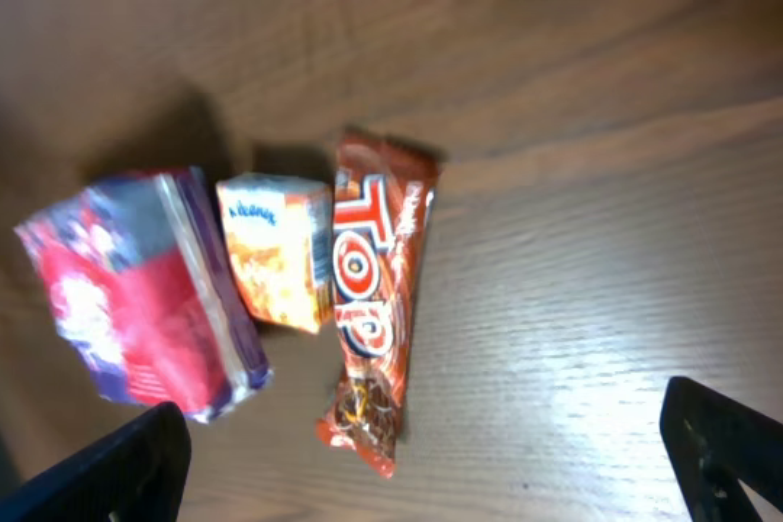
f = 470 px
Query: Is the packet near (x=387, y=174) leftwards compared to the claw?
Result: Yes
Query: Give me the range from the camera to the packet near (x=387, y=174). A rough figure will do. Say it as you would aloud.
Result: Eight inches
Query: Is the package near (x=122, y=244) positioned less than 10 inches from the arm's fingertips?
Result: Yes
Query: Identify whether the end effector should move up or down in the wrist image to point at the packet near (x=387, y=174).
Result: Up
